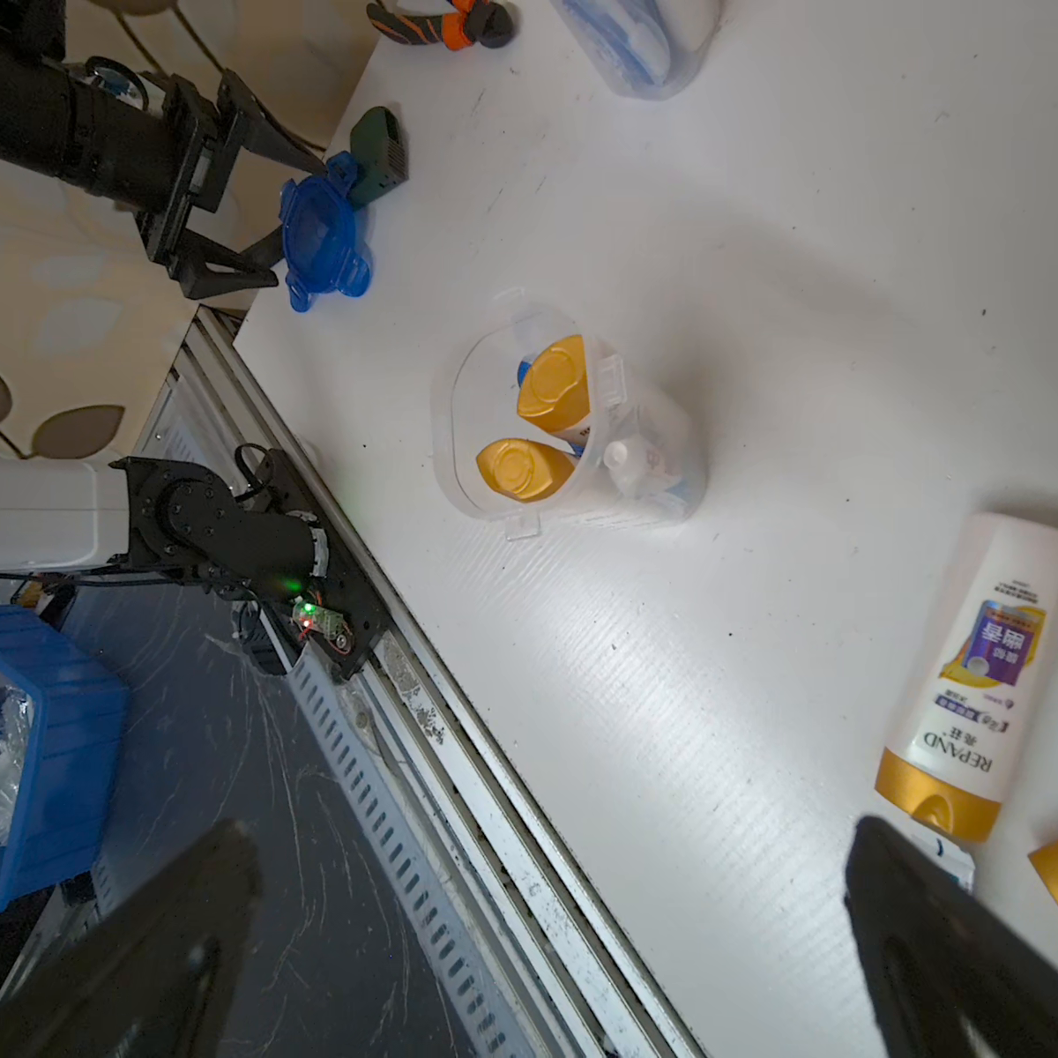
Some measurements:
| the small toothpaste tube seen at (1017, 567) real-world length | 117 mm |
| which farther the small toothpaste tube seen at (1017, 567) or the blue lid seen at (329, 262) | the blue lid |
